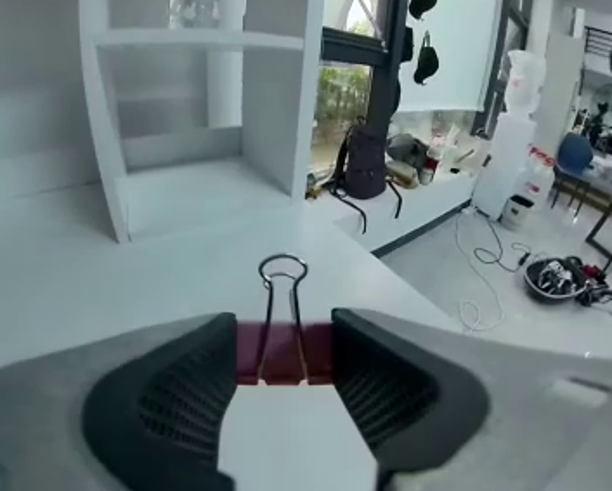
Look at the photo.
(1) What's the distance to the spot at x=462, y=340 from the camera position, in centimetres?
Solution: Approx. 8.4 cm
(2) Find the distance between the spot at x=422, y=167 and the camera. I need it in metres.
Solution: Approx. 1.443 m
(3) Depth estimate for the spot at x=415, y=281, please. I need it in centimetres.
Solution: Approx. 142.1 cm
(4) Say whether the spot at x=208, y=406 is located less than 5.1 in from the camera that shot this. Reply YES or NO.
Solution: YES
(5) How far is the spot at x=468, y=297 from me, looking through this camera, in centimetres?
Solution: Approx. 134.7 cm
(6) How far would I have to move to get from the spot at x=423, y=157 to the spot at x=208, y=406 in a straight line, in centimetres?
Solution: Approx. 163.5 cm
